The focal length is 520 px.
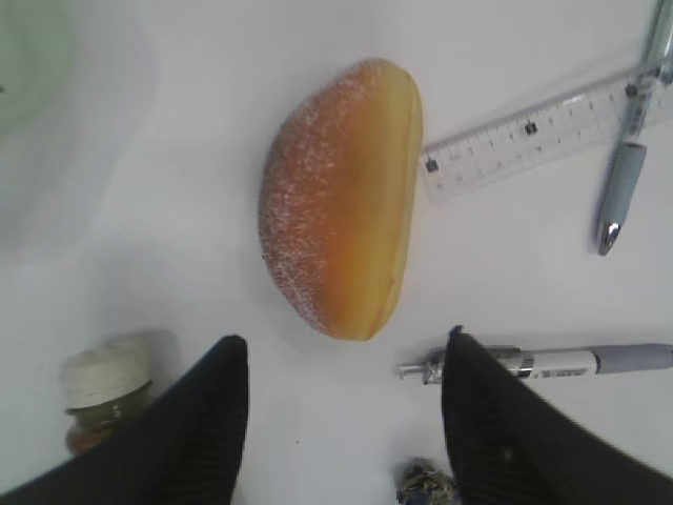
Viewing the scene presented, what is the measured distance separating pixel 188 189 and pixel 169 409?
0.547 ft

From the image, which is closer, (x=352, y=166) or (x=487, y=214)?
(x=352, y=166)

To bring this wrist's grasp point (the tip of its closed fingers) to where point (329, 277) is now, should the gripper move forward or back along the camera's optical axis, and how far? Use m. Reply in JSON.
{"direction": "forward", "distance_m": 0.067}

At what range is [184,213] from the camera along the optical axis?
240 millimetres

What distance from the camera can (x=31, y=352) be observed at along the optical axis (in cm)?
23.8

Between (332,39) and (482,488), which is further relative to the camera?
(332,39)

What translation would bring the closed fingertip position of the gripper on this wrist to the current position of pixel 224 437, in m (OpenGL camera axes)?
(-0.023, -0.006, 0.022)

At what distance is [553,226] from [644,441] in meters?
0.121

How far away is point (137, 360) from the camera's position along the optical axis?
212 mm

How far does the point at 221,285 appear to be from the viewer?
0.243 m

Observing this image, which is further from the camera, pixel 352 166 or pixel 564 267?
pixel 564 267

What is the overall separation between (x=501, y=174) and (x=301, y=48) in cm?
11.2

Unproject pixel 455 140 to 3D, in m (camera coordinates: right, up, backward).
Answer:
(0.057, 0.045, -0.248)

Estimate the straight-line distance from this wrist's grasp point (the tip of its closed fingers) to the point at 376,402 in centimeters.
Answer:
14.3

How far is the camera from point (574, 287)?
258mm

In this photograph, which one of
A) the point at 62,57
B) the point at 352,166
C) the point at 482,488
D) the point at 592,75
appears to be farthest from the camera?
the point at 592,75

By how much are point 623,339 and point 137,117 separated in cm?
25.8

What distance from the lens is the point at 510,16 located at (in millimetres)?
248

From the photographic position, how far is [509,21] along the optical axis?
24.8cm

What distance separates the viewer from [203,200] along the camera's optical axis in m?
0.240

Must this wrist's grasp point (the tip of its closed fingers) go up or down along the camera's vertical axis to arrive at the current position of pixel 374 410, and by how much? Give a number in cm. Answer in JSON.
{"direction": "down", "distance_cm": 5.4}

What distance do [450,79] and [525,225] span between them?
0.079 m

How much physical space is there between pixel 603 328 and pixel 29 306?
0.273 meters

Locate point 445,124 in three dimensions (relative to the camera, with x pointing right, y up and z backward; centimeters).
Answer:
(5.2, 5.3, -24.8)

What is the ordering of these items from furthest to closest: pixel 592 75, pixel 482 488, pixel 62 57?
pixel 592 75, pixel 62 57, pixel 482 488

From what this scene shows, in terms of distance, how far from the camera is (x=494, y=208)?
252 mm

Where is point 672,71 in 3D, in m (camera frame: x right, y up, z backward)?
(0.162, 0.080, -0.253)
